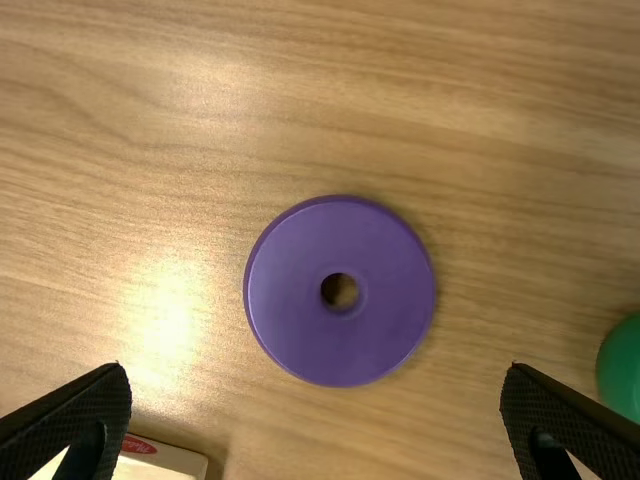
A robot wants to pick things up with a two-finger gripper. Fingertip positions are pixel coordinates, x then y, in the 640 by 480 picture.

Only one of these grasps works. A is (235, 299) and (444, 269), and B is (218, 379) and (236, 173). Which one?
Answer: A

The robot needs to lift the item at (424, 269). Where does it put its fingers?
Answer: [[233, 285], [447, 291]]

